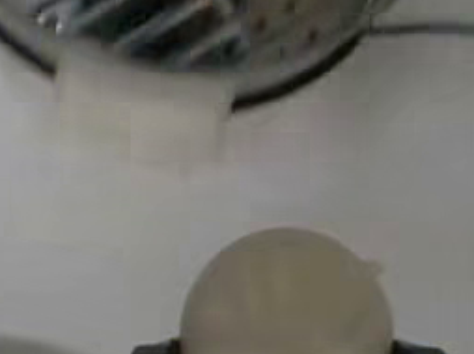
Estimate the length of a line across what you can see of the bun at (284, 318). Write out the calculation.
Actual span ≈ 8.0 cm
Edges: (181, 318), (392, 318)
Apparent span = 392 − 181 = 211 px
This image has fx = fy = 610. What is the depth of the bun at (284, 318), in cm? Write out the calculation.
Depth = focal length × actual span ÷ apparent span = 610 × 8.0 ÷ 211 = 23.1 cm
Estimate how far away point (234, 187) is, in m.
0.505
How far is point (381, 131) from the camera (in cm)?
54.1
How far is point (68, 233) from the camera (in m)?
0.472
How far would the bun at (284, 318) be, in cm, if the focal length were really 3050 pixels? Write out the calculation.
Depth = focal length × actual span ÷ apparent span = 3050 × 8.0 ÷ 211 = 115.6 cm
